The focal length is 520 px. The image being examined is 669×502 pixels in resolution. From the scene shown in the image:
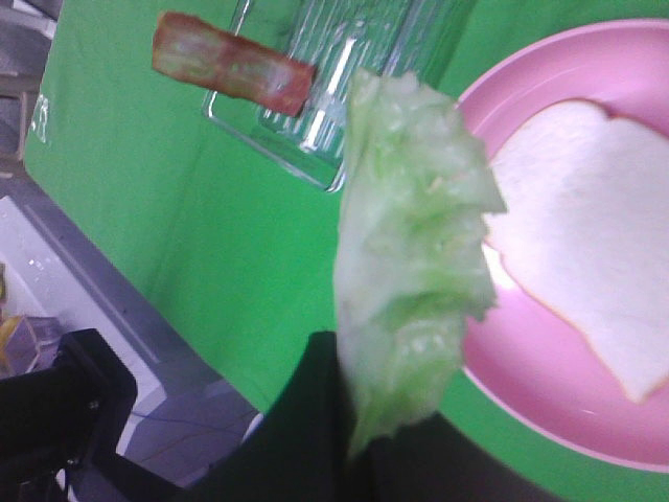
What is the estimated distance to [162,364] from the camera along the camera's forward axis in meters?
1.076

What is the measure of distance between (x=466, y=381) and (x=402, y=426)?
26.6 centimetres

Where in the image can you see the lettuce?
[417, 263]

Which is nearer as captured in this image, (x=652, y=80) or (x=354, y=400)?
(x=354, y=400)

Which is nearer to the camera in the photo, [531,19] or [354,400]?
[354,400]

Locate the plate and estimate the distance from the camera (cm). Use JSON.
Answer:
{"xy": [544, 378], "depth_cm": 29.2}

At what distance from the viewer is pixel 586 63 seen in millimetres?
277

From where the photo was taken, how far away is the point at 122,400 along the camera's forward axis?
494 millimetres

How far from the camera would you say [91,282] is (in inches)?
46.42

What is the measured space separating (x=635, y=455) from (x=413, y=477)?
24.1 cm

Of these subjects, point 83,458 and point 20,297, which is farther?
point 20,297

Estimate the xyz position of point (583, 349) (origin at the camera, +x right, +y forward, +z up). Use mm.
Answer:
(131, 277, -62)

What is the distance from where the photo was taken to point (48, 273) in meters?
1.207

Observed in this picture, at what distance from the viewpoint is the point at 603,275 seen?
26.1 centimetres

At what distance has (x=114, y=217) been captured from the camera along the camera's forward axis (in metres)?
0.547

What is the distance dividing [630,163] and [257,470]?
254 mm

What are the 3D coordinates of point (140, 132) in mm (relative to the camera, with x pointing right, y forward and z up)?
(-193, 524, 99)

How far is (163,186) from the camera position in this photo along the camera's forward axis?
1.648 ft

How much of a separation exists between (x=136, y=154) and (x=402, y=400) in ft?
1.660
